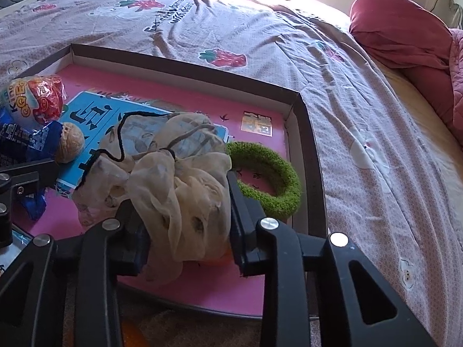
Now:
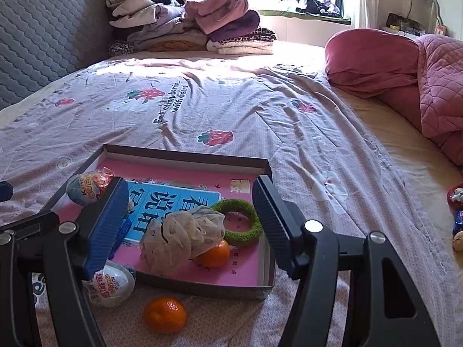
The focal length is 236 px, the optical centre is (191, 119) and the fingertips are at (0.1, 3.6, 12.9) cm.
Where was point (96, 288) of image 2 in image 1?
out of view
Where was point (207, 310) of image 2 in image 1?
[189, 341]
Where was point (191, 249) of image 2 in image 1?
[178, 215]
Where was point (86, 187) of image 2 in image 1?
[18, 98]
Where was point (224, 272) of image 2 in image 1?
[226, 274]
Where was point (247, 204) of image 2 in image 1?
[275, 155]
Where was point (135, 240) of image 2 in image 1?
[74, 185]
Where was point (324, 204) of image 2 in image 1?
[369, 174]
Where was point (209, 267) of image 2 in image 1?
[200, 261]
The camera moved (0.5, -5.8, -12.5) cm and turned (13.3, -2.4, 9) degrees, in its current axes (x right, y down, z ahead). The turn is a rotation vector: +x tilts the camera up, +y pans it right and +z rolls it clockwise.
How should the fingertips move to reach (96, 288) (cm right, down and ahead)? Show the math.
In image 1: out of view, so can't triangulate
Depth ≈ 16.1 cm
Right of the camera ≈ -8.7 cm
Down from the camera ≈ 15.4 cm
Offset = (right, down, depth) − fingertips = (-8.7, 15.4, 16.1) − (0.1, 3.6, 12.9) = (-8.8, 11.8, 3.2) cm
Between the fingers? no
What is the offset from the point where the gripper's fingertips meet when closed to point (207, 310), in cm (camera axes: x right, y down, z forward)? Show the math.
In image 1: (189, 341)
Lens distortion: large, but it has little effect on this depth
Corrected for the turn = (189, 341) rotated by (-13.3, 2.4, -9) degrees = (251, 473)
Disparity in y = 473 − 310 = 163 px
Pixels from centre = 473 − 119 = 354 px
Depth = (focal length × move down − pixels from centre × move ahead) ÷ disparity = (236 × (-5.8) − 354 × (-12.5)) ÷ 163 = (-1368.8 − (-4425)) ÷ 163 = 3056.2 ÷ 163 = 18.7 cm
Right of the camera ≈ 1.6 cm
Down from the camera ≈ 20.0 cm
Offset = (right, down, depth) − fingertips = (1.6, 20.0, 18.7) − (0.1, 3.6, 12.9) = (1.5, 16.4, 5.8) cm
Between the fingers? no
